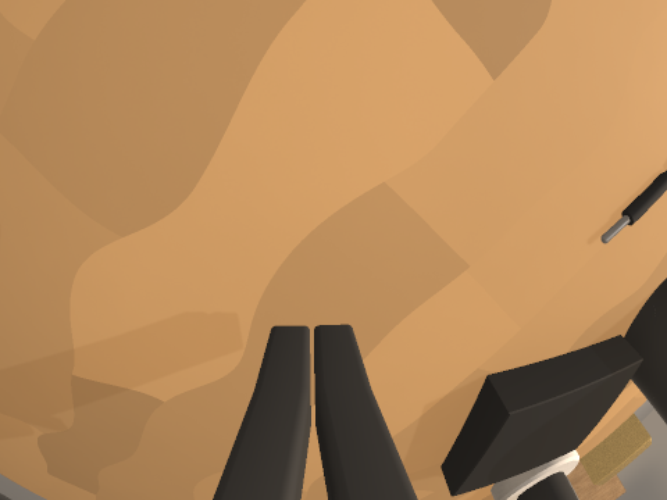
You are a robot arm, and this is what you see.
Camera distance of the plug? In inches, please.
Around 3.9 inches.

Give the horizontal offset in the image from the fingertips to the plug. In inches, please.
Right 5.6 inches.

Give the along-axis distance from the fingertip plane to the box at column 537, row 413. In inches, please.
Around 0.3 inches.

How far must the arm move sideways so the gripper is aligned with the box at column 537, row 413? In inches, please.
Right 4.1 inches.

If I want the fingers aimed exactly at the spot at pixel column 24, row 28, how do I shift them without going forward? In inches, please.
Left 3.3 inches, then up 3.7 inches.

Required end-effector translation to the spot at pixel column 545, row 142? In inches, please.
Right 3.0 inches, then up 2.1 inches, then forward 1.2 inches.

